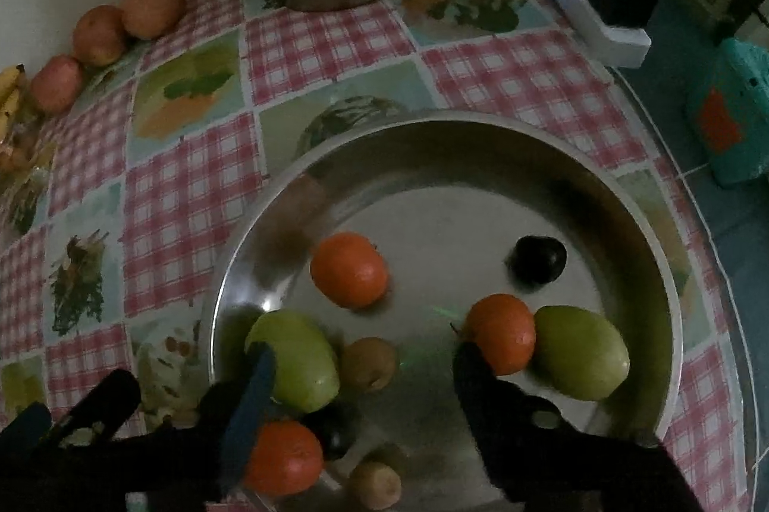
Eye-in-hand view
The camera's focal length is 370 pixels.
[INFO] the small brown fruit seen at x=367, y=363 width: 2.5cm
[INFO] further back: the white power strip or the small brown fruit seen at x=367, y=363: the white power strip
